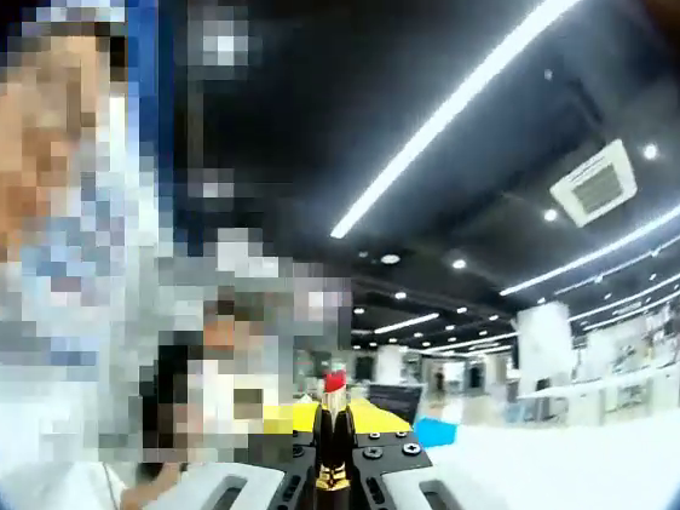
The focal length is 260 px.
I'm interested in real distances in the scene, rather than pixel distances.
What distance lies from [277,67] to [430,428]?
2440mm

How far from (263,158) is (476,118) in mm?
2041

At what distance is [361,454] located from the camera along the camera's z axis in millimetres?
61

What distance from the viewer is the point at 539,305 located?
462.3 centimetres

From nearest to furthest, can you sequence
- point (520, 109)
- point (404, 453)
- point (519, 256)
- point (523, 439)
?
point (404, 453)
point (523, 439)
point (520, 109)
point (519, 256)

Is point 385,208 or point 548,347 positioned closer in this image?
point 385,208

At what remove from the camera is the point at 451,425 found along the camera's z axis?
2.603ft

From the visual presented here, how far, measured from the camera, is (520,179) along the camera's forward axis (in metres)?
2.158

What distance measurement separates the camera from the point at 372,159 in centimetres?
233.5

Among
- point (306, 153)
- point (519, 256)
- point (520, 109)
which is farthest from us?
point (519, 256)

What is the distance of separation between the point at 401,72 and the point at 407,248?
237.5 centimetres

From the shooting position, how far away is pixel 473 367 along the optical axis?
4.640 metres

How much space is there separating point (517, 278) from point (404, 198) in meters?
2.778

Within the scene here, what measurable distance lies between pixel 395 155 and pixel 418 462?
243.6cm

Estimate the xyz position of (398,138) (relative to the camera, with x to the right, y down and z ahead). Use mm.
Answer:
(522, -1058, 2095)

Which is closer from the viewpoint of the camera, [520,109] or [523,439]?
[523,439]

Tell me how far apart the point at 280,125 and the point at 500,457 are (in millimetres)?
2609

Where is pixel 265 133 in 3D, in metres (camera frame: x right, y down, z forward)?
(-0.688, -1.154, 2.145)

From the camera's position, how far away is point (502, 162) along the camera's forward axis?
6.740 ft

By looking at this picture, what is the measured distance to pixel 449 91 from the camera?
1591mm

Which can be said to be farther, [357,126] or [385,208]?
[385,208]

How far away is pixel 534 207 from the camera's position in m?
2.420

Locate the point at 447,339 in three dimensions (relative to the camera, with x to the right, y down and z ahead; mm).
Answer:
(2444, 1877, 5200)
